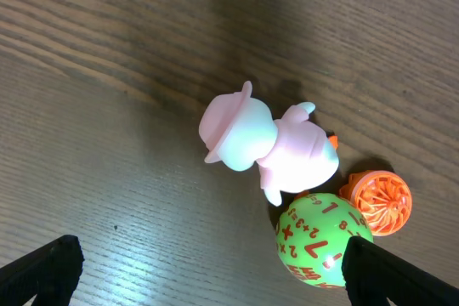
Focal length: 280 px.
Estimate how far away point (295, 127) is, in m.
0.191
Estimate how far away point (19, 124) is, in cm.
21.2
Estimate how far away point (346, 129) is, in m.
0.239
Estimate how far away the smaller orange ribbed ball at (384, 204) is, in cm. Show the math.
True span ≈ 5.4 cm
Endpoints: (358, 173), (403, 225)
Span in pixels = √((403 − 358)² + (225 − 173)²) = 69 px
Depth = focal length × true span ÷ span in pixels = 280 × 5.4 ÷ 69 = 21.9 cm
